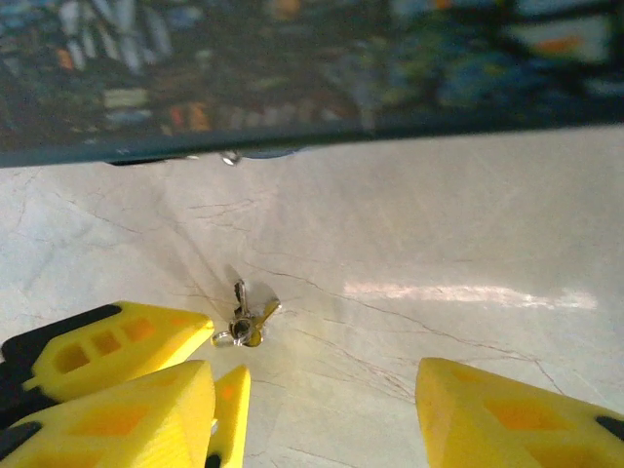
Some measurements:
Query: Depth estimate for the point at [493, 197], please.
a. 22.4 centimeters b. 15.4 centimeters c. 7.3 centimeters d. 10.6 centimeters
Result: d.
Query: Quick one: depth of the point at [155, 336]?
a. 14.9 centimeters b. 31.5 centimeters c. 66.4 centimeters
Result: a.
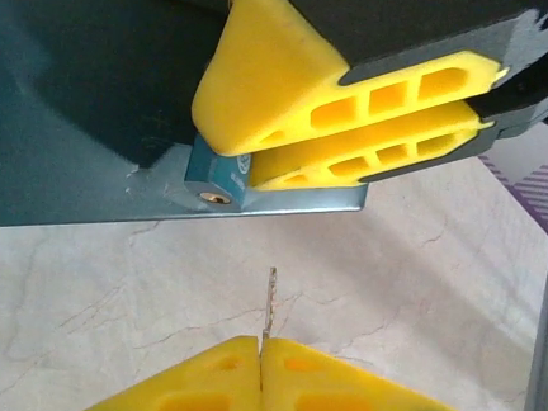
Query: Depth estimate for the dark-blue tin at [26, 88], please.
a. 44.1 centimeters b. 9.6 centimeters c. 94.6 centimeters d. 20.5 centimeters
Result: b.
Query: Quick one: depth of the padlock at [217, 180]?
a. 31.7 centimeters b. 11.8 centimeters c. 52.0 centimeters d. 19.4 centimeters
Result: b.
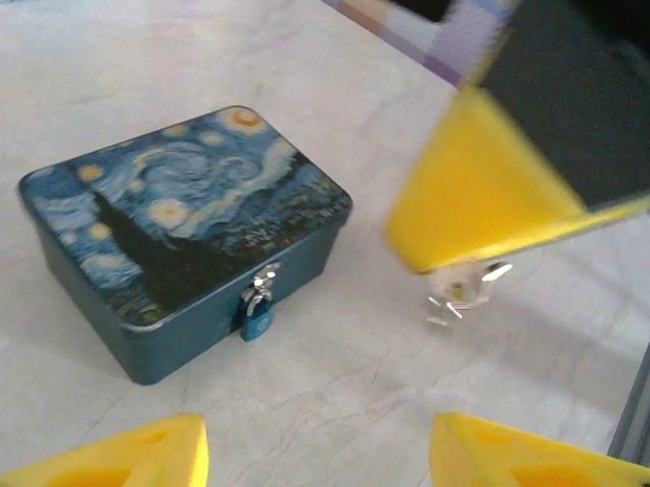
Query: Depth estimate for the starry night at [179, 216], please.
a. 43.8 centimeters b. 28.1 centimeters
Result: b.
Query: Quick one: depth of the point at [339, 403]?
a. 31.0 centimeters b. 18.7 centimeters
Result: a.
